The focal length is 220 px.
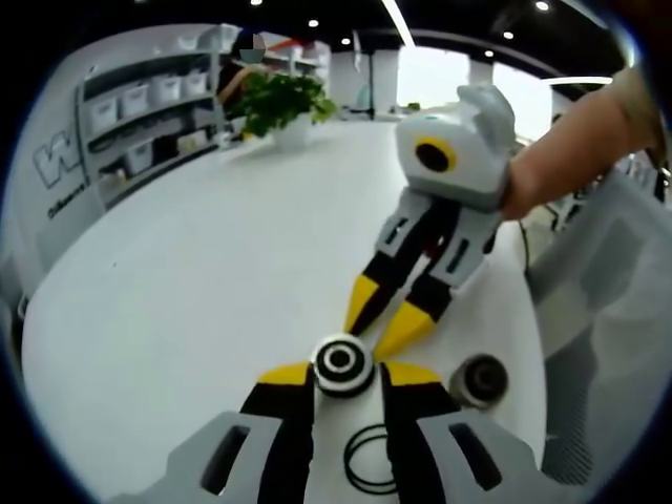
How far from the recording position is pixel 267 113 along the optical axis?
0.562 meters

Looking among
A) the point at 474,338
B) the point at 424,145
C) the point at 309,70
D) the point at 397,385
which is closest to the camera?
the point at 397,385

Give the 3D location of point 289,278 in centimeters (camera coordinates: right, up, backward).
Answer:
(-5.3, -1.9, -21.4)

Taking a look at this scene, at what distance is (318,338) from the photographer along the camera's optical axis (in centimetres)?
16.3

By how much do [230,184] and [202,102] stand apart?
2.345 metres

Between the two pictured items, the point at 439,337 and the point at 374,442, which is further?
the point at 439,337

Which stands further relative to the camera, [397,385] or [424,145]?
[424,145]

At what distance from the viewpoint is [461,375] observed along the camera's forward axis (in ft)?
0.378

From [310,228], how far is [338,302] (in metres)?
0.127

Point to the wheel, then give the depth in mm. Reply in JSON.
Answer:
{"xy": [343, 363], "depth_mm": 128}

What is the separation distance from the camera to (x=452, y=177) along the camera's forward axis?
0.121 m

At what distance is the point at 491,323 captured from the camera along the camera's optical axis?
163mm

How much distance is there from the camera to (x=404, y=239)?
15.8cm

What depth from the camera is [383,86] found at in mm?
3587

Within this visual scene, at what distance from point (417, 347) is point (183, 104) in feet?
7.987

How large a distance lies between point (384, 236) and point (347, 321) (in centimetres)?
6.9

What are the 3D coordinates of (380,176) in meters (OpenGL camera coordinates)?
(0.076, 0.170, -0.437)

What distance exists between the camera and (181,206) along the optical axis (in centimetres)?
38.5
